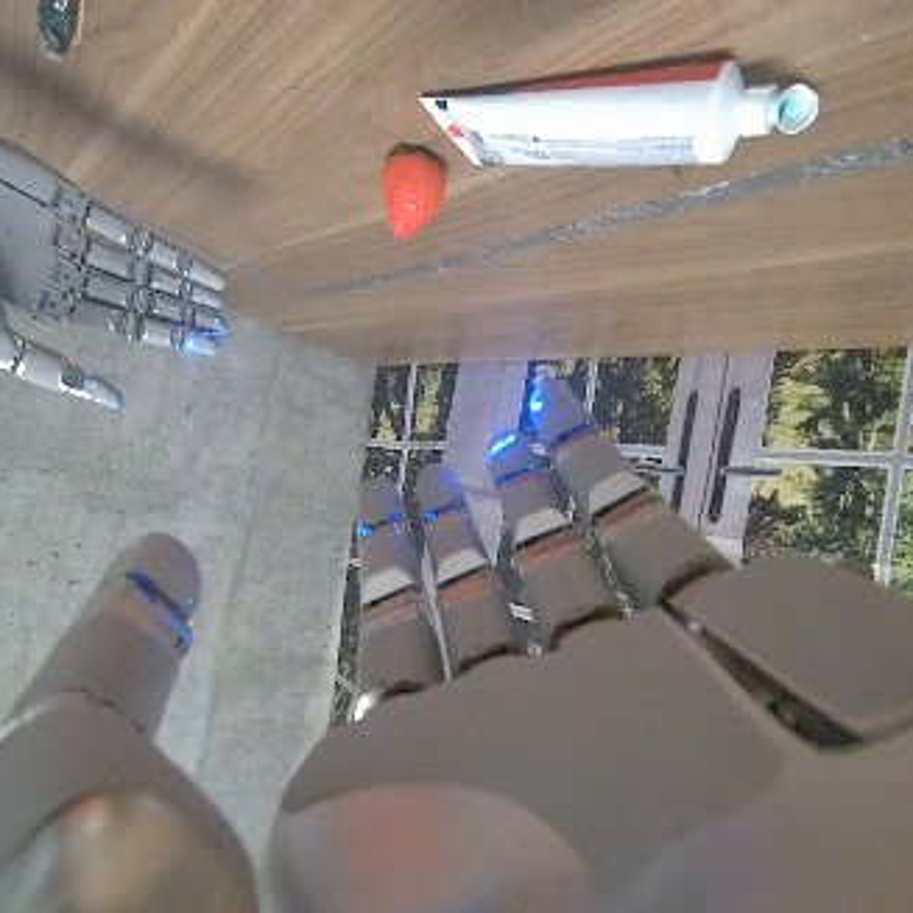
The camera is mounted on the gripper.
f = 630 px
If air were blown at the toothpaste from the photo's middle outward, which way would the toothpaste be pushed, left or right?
right
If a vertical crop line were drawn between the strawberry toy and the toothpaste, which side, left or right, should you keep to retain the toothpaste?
right
